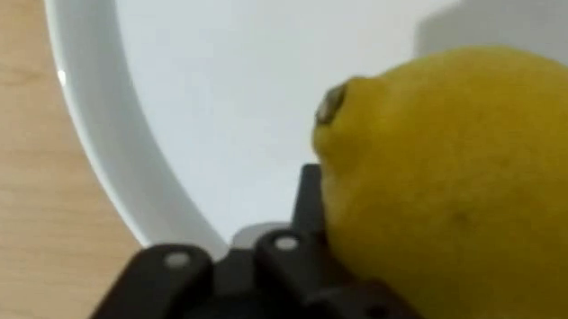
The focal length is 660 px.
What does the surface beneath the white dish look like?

It looks like a light brown wooden surface.

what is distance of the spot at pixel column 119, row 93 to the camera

I'd estimate 0.180 meters.

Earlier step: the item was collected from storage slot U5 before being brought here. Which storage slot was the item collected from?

The item was collected from storage slot U5.

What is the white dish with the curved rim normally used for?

Holding or serving food

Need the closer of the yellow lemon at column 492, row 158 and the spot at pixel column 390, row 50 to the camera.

The yellow lemon at column 492, row 158 is in front.

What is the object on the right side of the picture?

A lemon

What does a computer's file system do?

It organizes how files are stored and found on a storage device.

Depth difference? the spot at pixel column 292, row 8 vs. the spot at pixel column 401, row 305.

0.079 meters more distance.

